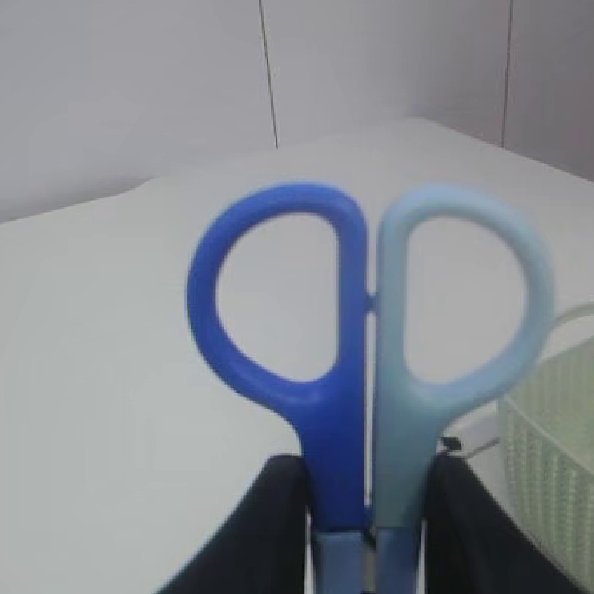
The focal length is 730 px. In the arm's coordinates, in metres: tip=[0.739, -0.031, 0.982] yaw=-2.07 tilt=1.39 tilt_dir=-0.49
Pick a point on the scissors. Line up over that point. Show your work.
Scissors: at (363, 542)
Spot straight below the gripper: (367, 507)
Gap right in the picture ≈ -0.001 m
Gap up in the picture ≈ -0.006 m
Picture right, in the arm's axes = (cos(yaw), sin(yaw)) = (cos(-2.07), sin(-2.07)) = (-0.479, -0.878)
Picture up, in the arm's axes = (-sin(yaw), cos(yaw)) = (0.878, -0.479)
Move = gap right × picture right + gap up × picture up = -0.001 × (-0.479, -0.878) + (-0.006) × (0.878, -0.479) = (-0.005, 0.004) m
Goal = tip + move = (0.739, -0.031) + (-0.005, 0.004) = (0.734, -0.027) m
Distance to move = √((-0.005)² + 0.004²) = 0.006 m
Lined up before moving (within 0.02 m)? 0.006 < 0.02, so yes
